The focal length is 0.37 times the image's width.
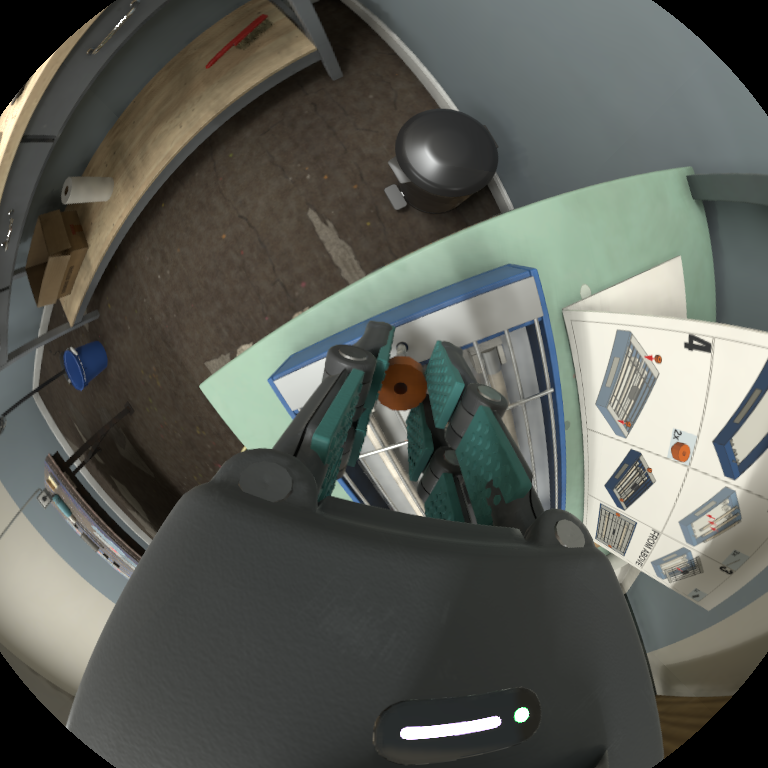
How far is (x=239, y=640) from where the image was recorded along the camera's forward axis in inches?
0.64

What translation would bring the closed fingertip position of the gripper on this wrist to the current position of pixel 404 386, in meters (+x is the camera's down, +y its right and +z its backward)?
(-0.003, 0.003, -0.013)

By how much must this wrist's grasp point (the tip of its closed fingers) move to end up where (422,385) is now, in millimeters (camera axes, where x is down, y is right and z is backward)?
(-4, 11, -4)

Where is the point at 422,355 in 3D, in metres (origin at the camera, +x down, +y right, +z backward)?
(-0.019, 0.025, -0.184)

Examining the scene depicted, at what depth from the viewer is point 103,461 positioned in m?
1.809

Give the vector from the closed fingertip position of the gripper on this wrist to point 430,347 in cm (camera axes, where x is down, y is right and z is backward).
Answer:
(-2.8, 2.3, -5.2)

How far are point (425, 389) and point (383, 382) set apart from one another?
0.80 inches

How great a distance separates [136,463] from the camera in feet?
5.532

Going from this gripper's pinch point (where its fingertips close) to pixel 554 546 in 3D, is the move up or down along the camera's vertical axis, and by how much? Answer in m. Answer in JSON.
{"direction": "down", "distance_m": 0.025}

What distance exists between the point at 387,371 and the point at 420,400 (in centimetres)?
2.2

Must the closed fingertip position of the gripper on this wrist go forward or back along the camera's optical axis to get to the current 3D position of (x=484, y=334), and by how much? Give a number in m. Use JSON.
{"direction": "forward", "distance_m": 0.045}

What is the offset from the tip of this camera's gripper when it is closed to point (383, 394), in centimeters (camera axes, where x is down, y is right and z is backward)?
(0.0, -0.8, -0.8)

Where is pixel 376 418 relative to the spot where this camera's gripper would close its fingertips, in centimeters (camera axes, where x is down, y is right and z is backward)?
(2.8, -1.5, -13.5)

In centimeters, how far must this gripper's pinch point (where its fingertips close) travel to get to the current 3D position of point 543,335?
12.5

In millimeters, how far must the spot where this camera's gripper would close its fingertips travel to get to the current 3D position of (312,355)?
97

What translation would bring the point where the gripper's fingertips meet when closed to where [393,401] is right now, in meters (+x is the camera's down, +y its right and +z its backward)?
(0.004, -0.003, -0.009)

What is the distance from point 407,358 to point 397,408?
0.083ft

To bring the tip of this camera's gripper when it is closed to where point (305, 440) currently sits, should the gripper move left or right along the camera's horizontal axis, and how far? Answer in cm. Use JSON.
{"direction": "left", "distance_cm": 2.3}

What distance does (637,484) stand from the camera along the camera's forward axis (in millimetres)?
213

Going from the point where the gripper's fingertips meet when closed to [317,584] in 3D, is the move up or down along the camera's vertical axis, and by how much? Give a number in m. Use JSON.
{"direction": "down", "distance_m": 0.017}
